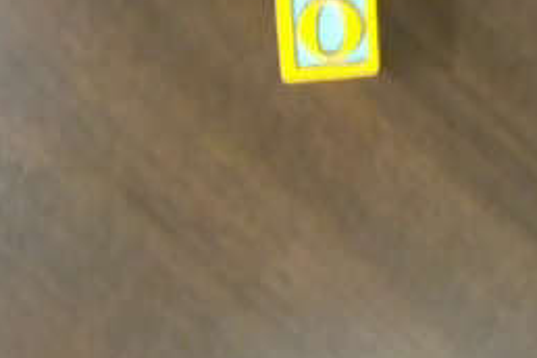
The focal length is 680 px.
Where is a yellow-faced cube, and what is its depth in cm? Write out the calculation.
Position in the image: (325, 9)
Edges: (276, 30), (378, 23)
Apparent size = sqrt((378 - 276)^2 + (30 - 23)^2) = 102 px
Real size: about 3.1 cm
Depth = focal length * real size / apparent size = 680 * 3.1 / 102 = 20.7 cm
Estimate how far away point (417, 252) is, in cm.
25.7
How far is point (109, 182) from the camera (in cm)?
24.8
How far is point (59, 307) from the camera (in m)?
0.259
